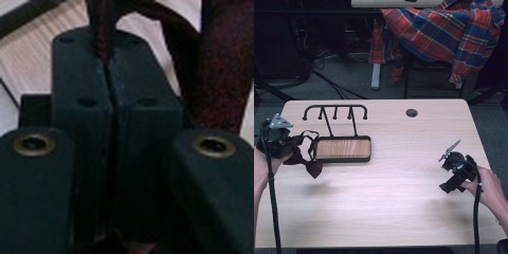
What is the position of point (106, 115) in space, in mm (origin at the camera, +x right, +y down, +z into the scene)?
(-4, -2, 87)

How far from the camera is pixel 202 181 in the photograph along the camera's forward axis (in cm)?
7.2

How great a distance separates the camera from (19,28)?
0.293 m

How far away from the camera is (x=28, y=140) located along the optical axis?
79mm

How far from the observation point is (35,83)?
28.4cm

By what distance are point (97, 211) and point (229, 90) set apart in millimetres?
65

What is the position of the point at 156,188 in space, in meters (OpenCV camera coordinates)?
(0.005, 0.010, 0.089)

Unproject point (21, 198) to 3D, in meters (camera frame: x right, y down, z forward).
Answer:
(-0.014, 0.009, 0.066)

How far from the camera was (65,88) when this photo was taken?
0.302 feet

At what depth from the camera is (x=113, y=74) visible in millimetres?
99

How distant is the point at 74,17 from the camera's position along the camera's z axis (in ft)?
0.976

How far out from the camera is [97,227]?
0.092 meters

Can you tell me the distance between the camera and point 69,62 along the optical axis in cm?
10.3
